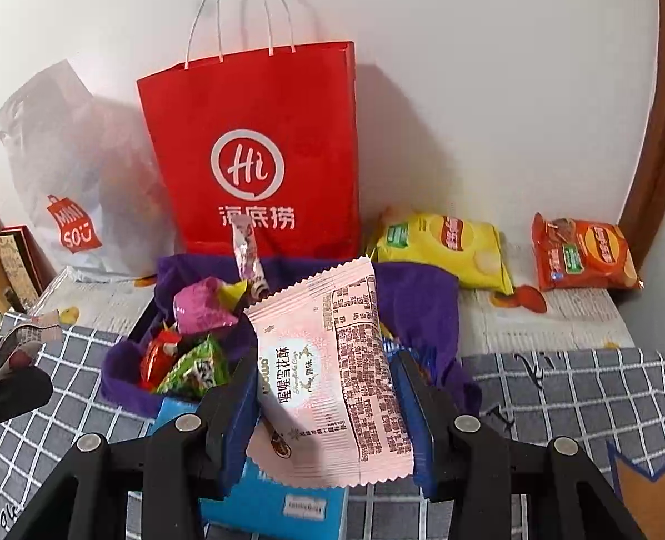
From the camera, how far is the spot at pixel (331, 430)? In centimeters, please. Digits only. 9.0
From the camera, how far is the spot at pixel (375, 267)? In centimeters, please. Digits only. 39.6
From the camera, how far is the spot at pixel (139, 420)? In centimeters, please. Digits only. 27.6
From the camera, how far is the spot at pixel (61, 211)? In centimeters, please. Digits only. 35.8
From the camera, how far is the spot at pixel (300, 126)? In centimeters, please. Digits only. 30.9
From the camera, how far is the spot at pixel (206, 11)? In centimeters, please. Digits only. 31.8
